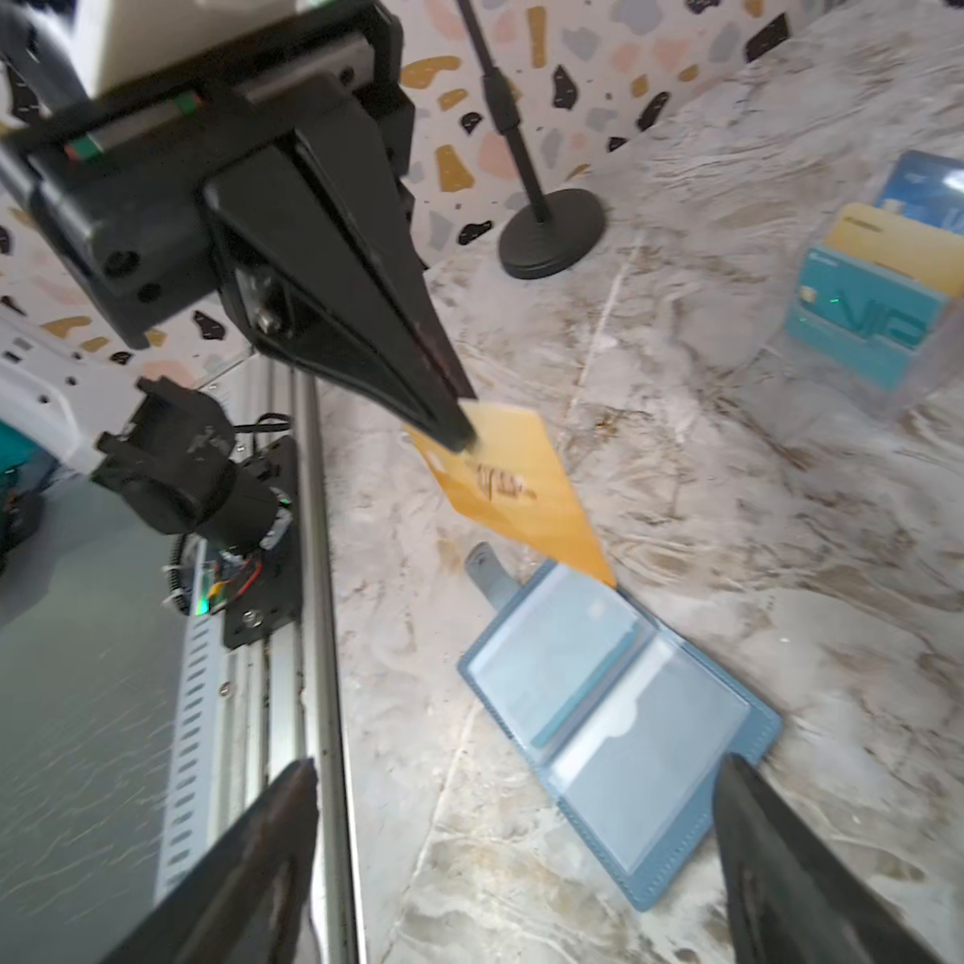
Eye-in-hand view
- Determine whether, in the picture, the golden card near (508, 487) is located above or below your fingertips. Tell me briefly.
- The golden card near (508, 487) appears above the fingertips in the picture.
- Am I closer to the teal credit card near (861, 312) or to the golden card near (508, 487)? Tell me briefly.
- Pretty sure it's the golden card.
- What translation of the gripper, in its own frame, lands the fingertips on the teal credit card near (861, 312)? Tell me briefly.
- Move 20.7 cm right, 2.5 cm up and 26.0 cm forward.
